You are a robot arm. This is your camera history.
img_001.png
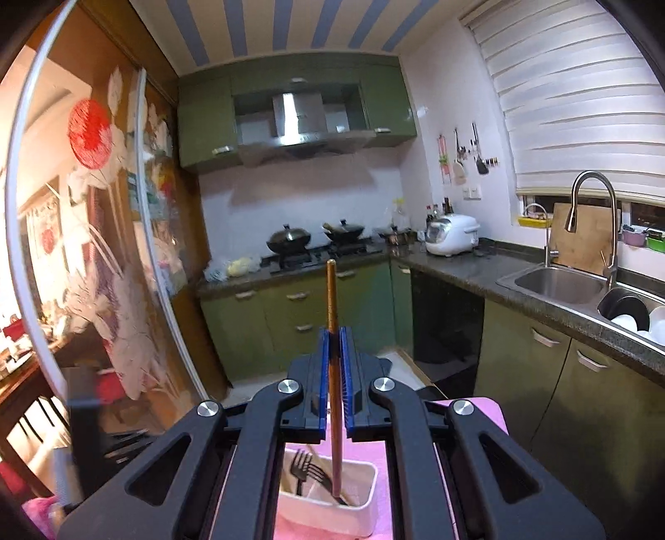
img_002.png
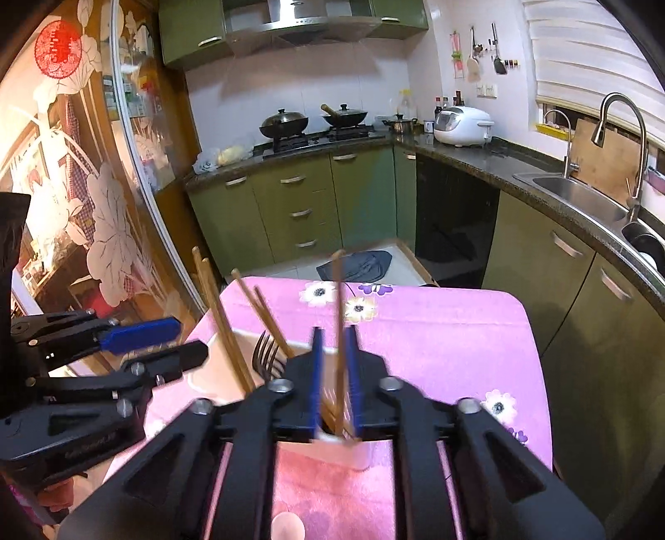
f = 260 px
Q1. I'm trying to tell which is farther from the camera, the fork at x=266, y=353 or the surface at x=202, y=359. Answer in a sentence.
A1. Looking at the fork at x=266, y=353 and the surface at x=202, y=359, the one further back is the fork at x=266, y=353.

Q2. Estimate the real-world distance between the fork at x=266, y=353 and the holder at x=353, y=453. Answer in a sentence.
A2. The direct distance between the fork at x=266, y=353 and the holder at x=353, y=453 works out to 0.10 m.

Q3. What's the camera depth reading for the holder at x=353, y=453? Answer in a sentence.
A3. The range from the camera to the holder at x=353, y=453 is 0.15 m.

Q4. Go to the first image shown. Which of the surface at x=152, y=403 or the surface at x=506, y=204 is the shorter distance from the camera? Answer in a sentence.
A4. For the surface at x=152, y=403 versus the surface at x=506, y=204, closer to the camera is the surface at x=152, y=403.

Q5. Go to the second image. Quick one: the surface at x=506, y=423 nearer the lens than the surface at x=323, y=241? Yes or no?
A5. yes

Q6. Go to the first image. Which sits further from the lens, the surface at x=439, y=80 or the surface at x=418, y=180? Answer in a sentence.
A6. Ranking the surface at x=418, y=180 and the surface at x=439, y=80 by depth, the farther comes out as the surface at x=418, y=180.

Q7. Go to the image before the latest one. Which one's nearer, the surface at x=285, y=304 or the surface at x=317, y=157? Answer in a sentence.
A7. Between the surface at x=317, y=157 and the surface at x=285, y=304, the nearer to the camera turns out to be the surface at x=285, y=304.

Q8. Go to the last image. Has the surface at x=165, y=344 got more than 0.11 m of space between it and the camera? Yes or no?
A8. yes

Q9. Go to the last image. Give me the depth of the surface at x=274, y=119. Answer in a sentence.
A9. The surface at x=274, y=119 lies at roughly 1.34 m from the camera.

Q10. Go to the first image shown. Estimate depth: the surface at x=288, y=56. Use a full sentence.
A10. The distance between the camera and the surface at x=288, y=56 comes out to 1.37 m.

